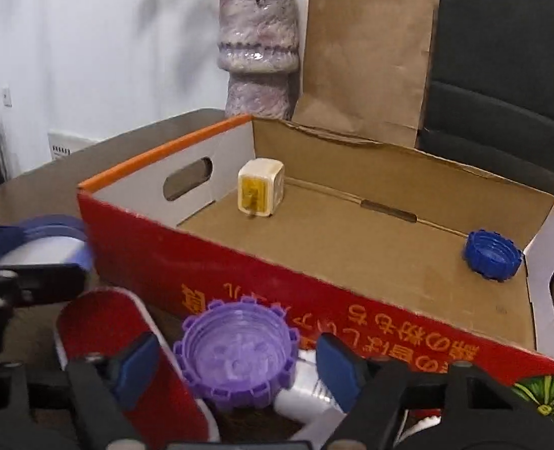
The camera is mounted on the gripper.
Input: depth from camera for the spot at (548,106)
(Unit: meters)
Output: 0.356 meters
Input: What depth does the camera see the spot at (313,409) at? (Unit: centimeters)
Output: 15.4 centimeters
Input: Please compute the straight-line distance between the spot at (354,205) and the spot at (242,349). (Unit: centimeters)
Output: 25.0 centimeters
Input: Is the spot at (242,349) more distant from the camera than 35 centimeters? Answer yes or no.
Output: no
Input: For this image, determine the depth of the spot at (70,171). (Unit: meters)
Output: 0.428 meters
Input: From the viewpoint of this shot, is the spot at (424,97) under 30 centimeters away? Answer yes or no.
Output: no
